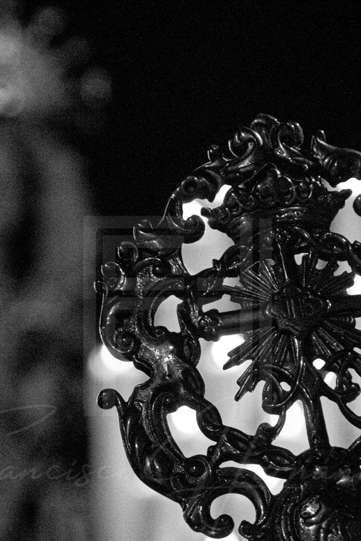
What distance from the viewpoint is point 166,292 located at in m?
0.56

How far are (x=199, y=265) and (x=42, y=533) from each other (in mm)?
688

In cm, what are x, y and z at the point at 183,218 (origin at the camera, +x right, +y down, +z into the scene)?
(0, -3, 59)

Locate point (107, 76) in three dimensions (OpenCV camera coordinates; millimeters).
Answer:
(-175, -464, 2743)

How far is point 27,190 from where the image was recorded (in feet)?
9.24

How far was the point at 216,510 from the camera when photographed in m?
2.39

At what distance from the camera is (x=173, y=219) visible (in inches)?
23.0

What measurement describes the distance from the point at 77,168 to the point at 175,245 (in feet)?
7.29

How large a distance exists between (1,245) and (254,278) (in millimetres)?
2254

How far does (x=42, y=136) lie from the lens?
9.36 feet

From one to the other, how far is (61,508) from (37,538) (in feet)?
0.35

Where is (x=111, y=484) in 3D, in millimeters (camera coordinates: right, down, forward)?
(-158, 488, 2547)

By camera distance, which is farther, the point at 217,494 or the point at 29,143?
the point at 29,143

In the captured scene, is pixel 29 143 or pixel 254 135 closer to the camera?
pixel 254 135

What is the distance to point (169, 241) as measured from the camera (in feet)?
1.88

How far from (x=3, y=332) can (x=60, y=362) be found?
0.53 ft

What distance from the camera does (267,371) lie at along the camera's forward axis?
0.56 metres

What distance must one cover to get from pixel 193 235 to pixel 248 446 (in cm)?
12

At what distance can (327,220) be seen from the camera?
1.91ft

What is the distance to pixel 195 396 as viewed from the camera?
53 centimetres

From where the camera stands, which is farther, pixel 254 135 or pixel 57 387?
pixel 57 387
